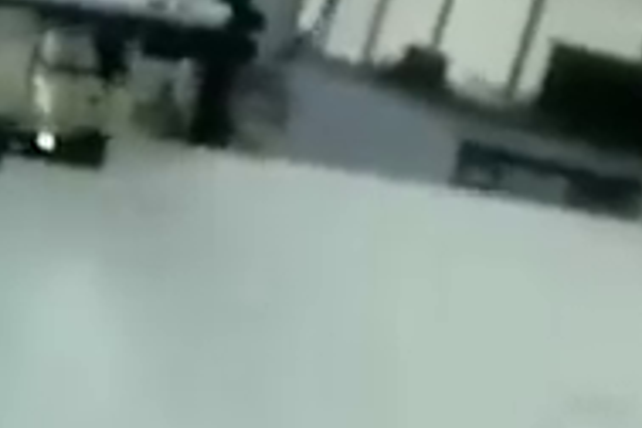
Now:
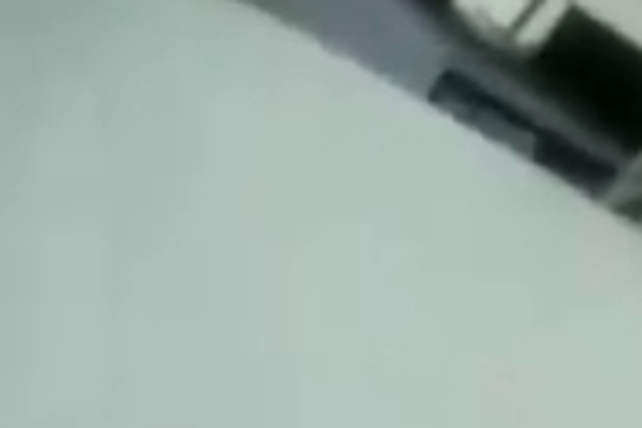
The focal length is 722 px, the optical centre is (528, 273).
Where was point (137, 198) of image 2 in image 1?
[283, 319]
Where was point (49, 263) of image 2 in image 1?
[254, 364]
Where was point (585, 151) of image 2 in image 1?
[611, 175]
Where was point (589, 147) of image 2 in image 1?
[613, 170]
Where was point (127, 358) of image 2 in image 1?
[318, 398]
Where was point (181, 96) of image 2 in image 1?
[275, 248]
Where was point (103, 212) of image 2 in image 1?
[268, 331]
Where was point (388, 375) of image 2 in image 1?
[471, 376]
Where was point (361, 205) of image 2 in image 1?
[423, 282]
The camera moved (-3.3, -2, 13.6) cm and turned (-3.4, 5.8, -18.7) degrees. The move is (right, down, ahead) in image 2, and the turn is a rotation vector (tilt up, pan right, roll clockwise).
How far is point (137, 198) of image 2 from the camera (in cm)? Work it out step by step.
Match in image 1: (283, 319)
Lens distortion: too large to triangulate
Depth ≈ 21.2 cm
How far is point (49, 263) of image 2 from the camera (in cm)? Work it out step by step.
Match in image 1: (254, 364)
Lens distortion: too large to triangulate
Depth ≈ 15.7 cm
